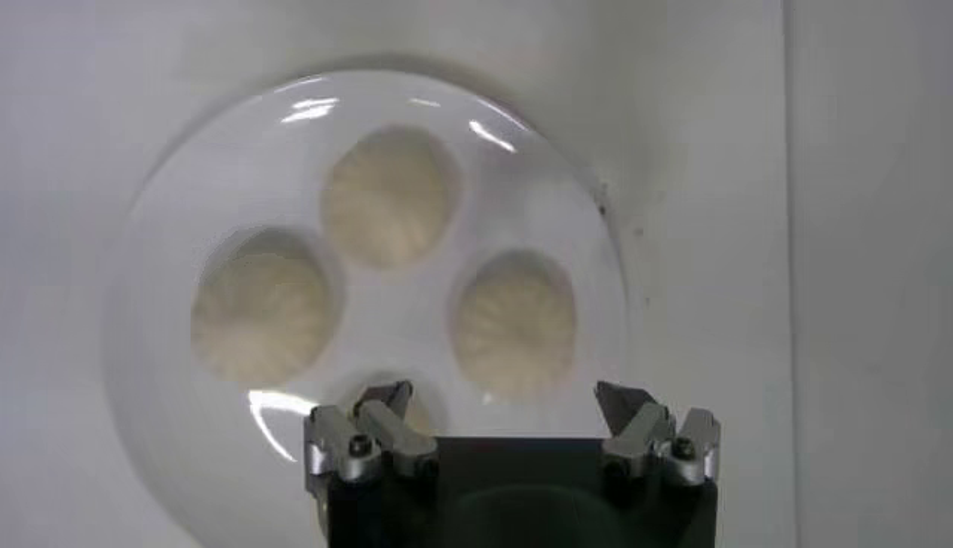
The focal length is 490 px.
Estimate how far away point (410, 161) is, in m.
0.309
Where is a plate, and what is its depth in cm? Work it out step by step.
Position in the image: (210, 432)
Endpoints: (108, 388), (595, 201)
Size in pixels = sqrt((595 - 108)^2 + (388 - 201)^2) = 522 px
Actual size ≈ 32.1 cm
Depth = focal length * actual size / size in pixels = 490 * 32.1 / 522 = 30.1 cm
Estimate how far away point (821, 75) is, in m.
0.356
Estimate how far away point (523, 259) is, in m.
0.324
